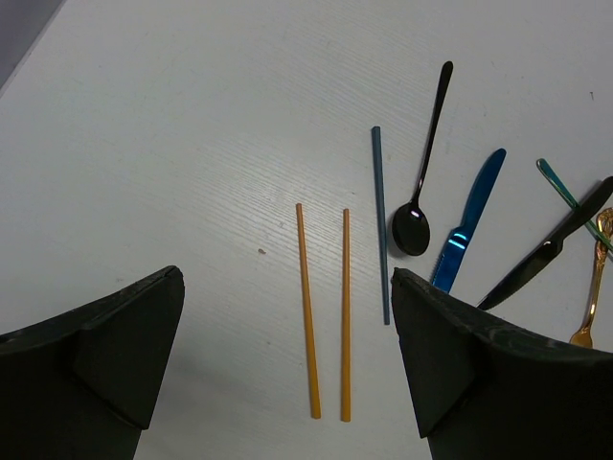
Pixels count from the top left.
Find the depth of the black spoon at 412,231. Give it in mm. Return JSON. Answer: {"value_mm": 343}
is the black spoon at 412,231 left of the jaws
Return JSON. Answer: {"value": false}
